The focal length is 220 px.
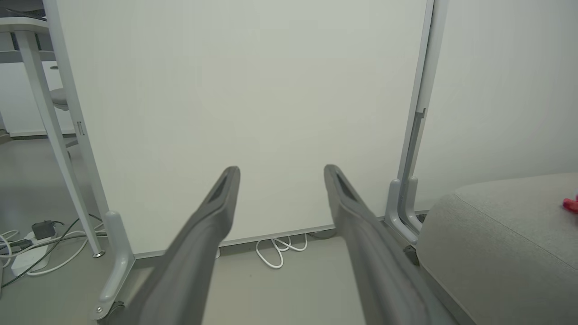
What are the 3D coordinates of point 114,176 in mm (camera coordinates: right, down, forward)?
(-488, 60, 604)

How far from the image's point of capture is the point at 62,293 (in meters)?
0.634

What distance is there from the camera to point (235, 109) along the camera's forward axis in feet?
2.022

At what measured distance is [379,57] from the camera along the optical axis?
0.658m

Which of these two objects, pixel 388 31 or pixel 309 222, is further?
pixel 309 222

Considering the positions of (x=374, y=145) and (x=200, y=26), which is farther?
(x=374, y=145)

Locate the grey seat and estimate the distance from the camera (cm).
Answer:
[505, 234], 41.0 cm

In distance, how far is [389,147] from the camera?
0.772 metres

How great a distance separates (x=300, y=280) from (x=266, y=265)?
0.129 m

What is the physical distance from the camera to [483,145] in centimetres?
85.5

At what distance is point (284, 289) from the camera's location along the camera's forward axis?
2.183 ft

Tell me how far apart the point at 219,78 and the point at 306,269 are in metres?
0.652

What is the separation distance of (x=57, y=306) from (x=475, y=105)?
4.962ft

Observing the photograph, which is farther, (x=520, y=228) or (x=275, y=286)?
(x=275, y=286)

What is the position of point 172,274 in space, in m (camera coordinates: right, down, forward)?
(-0.030, 0.031, 0.057)

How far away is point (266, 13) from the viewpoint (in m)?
0.555

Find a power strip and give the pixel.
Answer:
(31, 253)

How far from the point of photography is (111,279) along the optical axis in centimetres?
60.0

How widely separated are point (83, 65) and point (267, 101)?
45.4 cm
